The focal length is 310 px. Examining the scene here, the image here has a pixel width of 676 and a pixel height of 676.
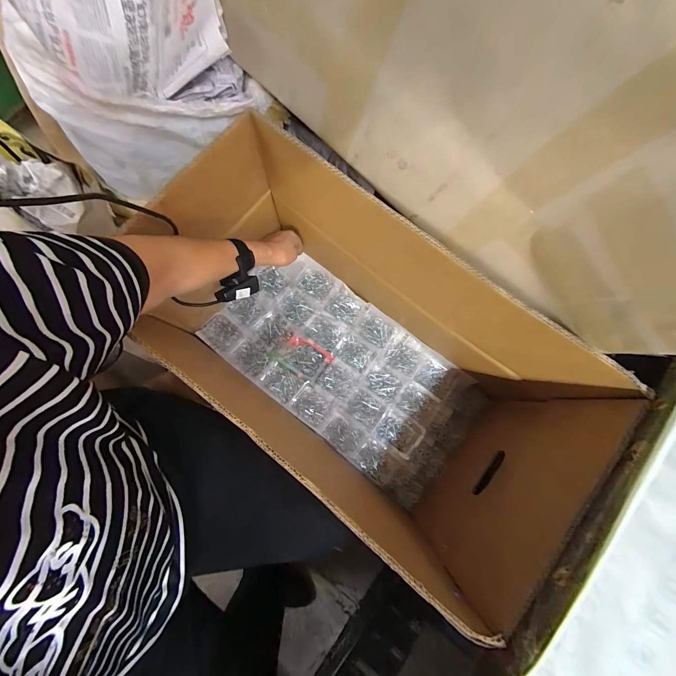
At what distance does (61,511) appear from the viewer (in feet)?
0.666

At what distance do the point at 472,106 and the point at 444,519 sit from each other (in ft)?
1.836

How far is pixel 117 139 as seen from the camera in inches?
15.30

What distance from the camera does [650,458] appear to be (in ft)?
1.002

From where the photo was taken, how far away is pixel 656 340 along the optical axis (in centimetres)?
27.6

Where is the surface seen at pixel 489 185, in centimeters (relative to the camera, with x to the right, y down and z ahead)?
(15.4, -15.5, 31.0)

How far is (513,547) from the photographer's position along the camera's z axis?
14.64 inches

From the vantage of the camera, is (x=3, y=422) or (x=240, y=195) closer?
(x=3, y=422)

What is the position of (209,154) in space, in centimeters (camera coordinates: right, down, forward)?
(-15.9, -22.5, 37.7)

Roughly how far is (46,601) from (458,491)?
1.764 ft

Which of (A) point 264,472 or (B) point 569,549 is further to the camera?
(A) point 264,472

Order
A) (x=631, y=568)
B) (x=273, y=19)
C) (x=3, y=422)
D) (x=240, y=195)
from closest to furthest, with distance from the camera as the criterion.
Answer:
(x=3, y=422) → (x=631, y=568) → (x=273, y=19) → (x=240, y=195)

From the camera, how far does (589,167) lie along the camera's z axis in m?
0.244

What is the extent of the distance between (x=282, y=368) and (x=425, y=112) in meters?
0.491

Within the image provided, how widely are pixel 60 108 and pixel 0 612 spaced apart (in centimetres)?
48.1

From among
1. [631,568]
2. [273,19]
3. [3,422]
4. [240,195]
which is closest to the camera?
[3,422]

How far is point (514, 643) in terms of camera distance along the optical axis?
0.936 ft

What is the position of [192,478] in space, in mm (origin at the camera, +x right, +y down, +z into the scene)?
(-229, 222, 482)

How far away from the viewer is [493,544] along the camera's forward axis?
0.392m

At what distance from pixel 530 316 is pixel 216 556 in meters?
0.540

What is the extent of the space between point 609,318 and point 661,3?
235mm

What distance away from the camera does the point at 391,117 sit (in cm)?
31.8

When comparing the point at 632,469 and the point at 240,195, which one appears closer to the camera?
the point at 632,469
